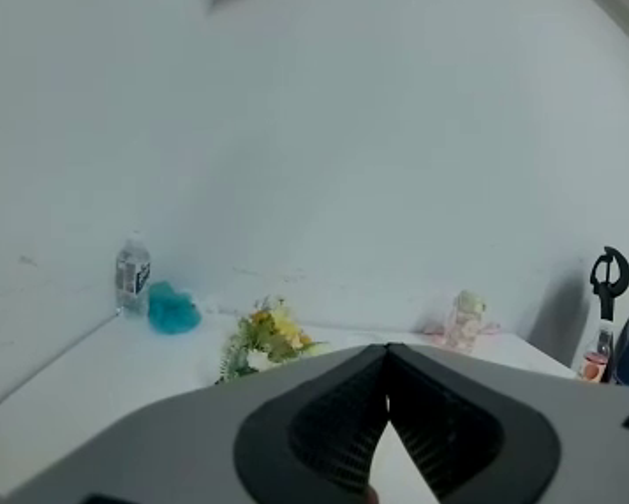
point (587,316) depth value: 83.0 centimetres
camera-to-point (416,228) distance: 71.8 centimetres
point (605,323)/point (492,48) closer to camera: point (605,323)
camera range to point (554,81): 61.1 centimetres
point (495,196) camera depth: 70.2 centimetres
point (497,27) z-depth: 57.3 centimetres
